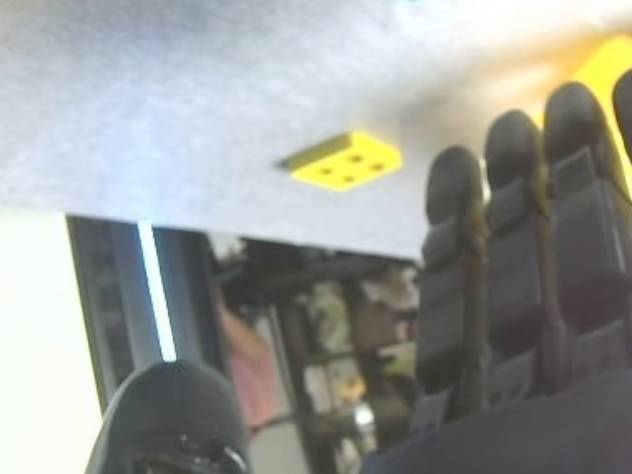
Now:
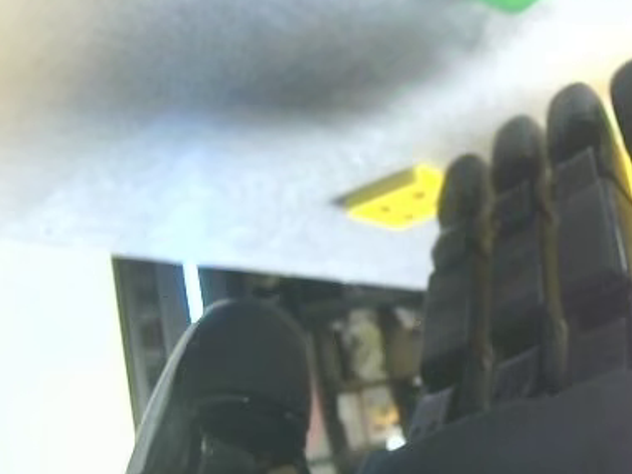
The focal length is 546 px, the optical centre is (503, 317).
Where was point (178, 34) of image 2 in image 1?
[125, 15]
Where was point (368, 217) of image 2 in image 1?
[311, 178]
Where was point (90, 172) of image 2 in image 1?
[50, 135]
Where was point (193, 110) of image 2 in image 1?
[141, 80]
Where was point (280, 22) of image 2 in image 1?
[213, 5]
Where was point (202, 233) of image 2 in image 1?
[154, 193]
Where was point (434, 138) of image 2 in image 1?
[365, 106]
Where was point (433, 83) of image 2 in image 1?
[355, 57]
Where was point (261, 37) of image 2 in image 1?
[198, 18]
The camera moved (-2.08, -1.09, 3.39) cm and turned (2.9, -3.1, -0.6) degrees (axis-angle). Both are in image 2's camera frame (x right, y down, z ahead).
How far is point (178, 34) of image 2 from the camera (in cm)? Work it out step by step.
In image 1: (125, 15)
Lens distortion: small
With the camera's turn undone = (125, 15) rotated by (-2.9, 3.1, 0.6) degrees = (179, 56)
Disparity in y = 56 - 34 = 22 px
Pixels from centre = 56 - 317 = -261 px
Depth = (focal length × move down - pixels from centre × move ahead) / disparity = (546 × (-1.09) - (-261) × 3.39) / 22 = (-595.14 - (-884.79)) / 22 = 289.65 / 22 = 13.2 cm
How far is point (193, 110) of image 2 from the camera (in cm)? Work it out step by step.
In image 1: (141, 80)
Lens distortion: small
With the camera's turn undone = (141, 80) rotated by (-2.9, 3.1, 0.6) degrees = (191, 116)
Disparity in y = 116 - 110 = 6 px, too small to triangulate
Depth by eye ≈ 16.8 cm
